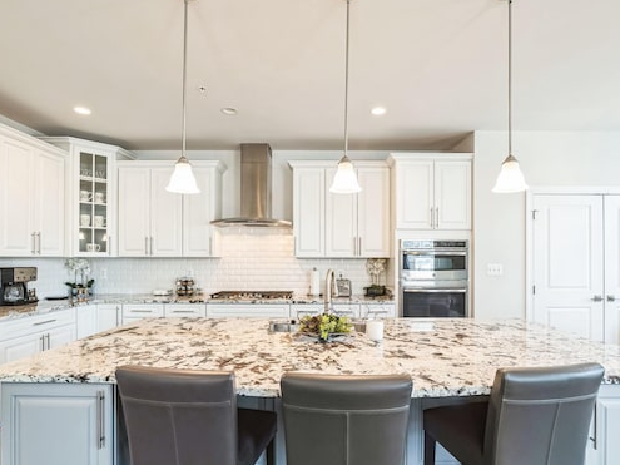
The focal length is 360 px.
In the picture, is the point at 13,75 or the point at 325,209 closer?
the point at 13,75

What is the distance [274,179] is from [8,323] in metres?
2.90

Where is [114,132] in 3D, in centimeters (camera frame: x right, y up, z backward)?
(-209, 108, -401)

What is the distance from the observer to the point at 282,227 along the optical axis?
4.49 m

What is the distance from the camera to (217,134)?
4058 millimetres

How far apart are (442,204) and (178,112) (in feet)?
9.20

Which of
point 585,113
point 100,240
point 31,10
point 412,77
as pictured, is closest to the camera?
point 31,10

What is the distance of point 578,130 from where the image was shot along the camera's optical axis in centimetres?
371

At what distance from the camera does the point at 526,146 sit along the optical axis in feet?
12.4

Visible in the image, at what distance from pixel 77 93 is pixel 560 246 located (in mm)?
4779

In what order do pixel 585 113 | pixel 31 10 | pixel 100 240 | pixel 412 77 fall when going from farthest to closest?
pixel 100 240
pixel 585 113
pixel 412 77
pixel 31 10

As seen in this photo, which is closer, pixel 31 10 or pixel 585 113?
pixel 31 10

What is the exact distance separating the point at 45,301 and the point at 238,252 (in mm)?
2009

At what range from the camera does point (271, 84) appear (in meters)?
2.81

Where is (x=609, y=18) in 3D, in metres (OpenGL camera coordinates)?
(1.65, 1.18, -1.91)

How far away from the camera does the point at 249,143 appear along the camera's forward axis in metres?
4.32

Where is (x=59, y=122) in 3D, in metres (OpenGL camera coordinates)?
(-2.46, 1.09, -3.71)

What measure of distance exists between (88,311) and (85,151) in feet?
5.65

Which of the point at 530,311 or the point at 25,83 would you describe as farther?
the point at 530,311

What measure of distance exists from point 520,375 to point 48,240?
4197 millimetres

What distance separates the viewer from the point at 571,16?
191 centimetres

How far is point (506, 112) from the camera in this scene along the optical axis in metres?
3.21

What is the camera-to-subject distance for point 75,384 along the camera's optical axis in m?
1.50
